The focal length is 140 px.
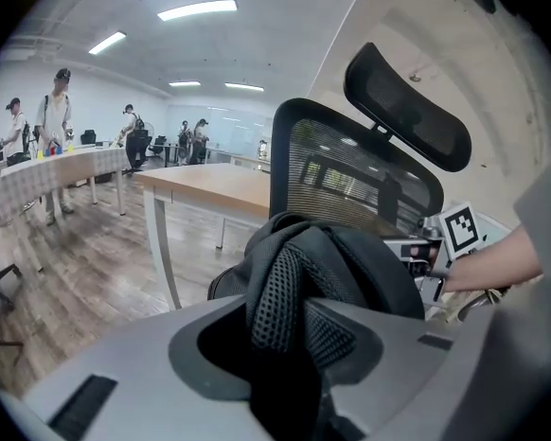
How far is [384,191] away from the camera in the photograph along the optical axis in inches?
11.47

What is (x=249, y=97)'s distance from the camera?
4.163m

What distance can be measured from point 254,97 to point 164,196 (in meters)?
5.790

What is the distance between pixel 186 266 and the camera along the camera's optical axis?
1041 millimetres

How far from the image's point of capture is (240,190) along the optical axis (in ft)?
1.375

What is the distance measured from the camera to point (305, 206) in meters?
0.300

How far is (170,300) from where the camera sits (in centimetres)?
58.6

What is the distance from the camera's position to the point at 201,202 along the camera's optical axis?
0.350 metres

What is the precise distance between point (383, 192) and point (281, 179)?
0.816 feet

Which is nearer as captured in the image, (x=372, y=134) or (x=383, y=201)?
(x=372, y=134)

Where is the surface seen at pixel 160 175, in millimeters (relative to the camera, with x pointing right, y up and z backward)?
(-353, 142, -360)

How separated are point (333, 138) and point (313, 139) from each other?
0.043 metres

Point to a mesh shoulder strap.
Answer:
[286, 290]

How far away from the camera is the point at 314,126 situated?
24.7cm

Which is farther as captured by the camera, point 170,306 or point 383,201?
point 170,306

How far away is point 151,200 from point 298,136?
46.9cm

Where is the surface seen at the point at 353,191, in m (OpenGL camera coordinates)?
(0.174, 0.065, -0.294)

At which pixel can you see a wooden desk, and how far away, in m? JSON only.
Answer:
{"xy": [209, 185], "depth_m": 0.391}

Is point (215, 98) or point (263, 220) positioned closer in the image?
point (263, 220)
